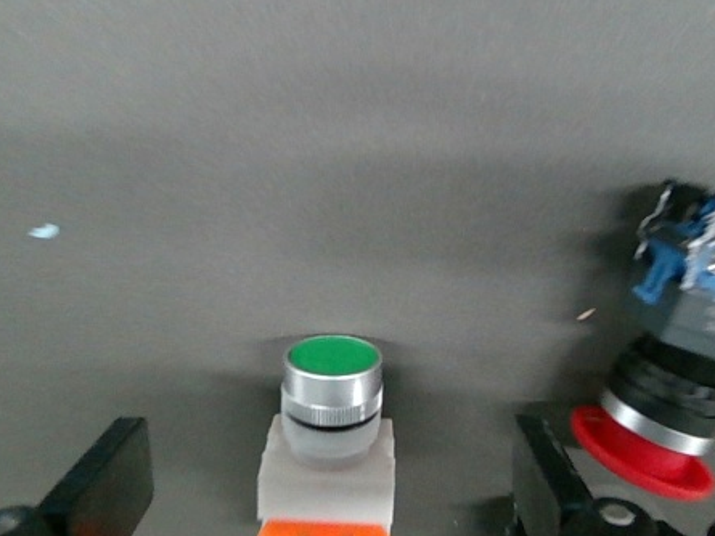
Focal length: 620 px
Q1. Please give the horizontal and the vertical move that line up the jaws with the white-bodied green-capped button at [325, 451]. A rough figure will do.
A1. Left by 2 mm, up by 3 mm.

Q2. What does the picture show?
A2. A green push button with a silver ring on a white and orange base sits on a grey surface between two black gripper fingers, with a red-capped button on its side at the right.

